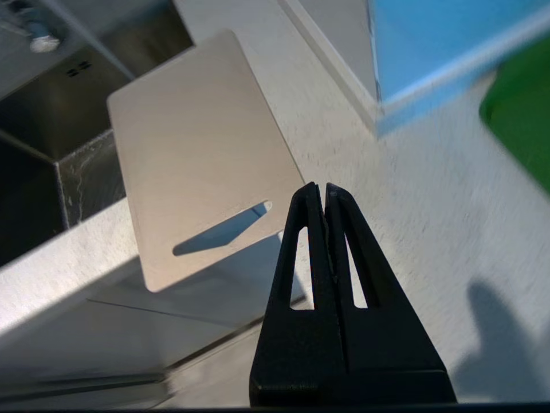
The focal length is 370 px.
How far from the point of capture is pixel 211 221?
0.49 m

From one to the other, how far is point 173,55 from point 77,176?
39.9 cm

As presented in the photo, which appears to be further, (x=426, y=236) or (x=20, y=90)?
(x=20, y=90)

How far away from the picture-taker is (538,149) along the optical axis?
0.39 meters

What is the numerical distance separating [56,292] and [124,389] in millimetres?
700

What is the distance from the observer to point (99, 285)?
1.754ft

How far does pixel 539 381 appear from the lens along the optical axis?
31.6 centimetres

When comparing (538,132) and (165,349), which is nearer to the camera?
(538,132)

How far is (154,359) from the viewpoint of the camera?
1.02m

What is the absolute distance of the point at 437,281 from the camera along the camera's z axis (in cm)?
37.8

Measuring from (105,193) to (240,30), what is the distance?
1.728 ft

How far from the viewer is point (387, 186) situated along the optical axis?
1.416 feet

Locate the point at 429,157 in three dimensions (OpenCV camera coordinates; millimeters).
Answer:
(181, -58, 426)

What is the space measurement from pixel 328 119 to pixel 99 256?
372 mm

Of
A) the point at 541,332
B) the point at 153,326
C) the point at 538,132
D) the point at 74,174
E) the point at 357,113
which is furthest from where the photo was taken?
the point at 74,174

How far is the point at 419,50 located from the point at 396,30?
0.05 metres

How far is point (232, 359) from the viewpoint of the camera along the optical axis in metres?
1.25

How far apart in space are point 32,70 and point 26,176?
240 mm

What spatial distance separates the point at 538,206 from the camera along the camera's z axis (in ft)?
1.20

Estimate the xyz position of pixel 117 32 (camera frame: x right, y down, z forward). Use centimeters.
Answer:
(-32.7, -36.1, 77.1)

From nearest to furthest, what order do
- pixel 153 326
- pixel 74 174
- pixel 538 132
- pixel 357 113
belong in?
1. pixel 538 132
2. pixel 357 113
3. pixel 153 326
4. pixel 74 174

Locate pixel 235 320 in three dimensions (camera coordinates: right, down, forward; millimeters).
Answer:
(-110, 316, 1025)

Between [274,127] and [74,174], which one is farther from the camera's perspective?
[74,174]
